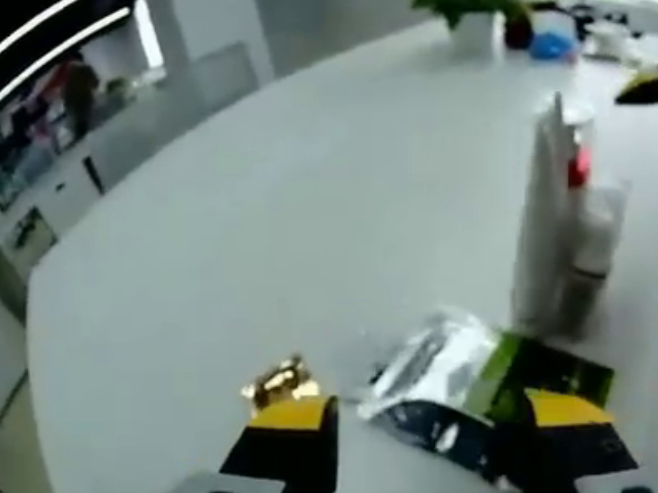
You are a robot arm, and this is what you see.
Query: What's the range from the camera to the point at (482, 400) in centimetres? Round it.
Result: around 21 cm
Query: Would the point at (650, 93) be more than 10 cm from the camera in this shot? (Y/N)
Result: Y
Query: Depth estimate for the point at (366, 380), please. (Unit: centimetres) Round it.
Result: around 26 cm
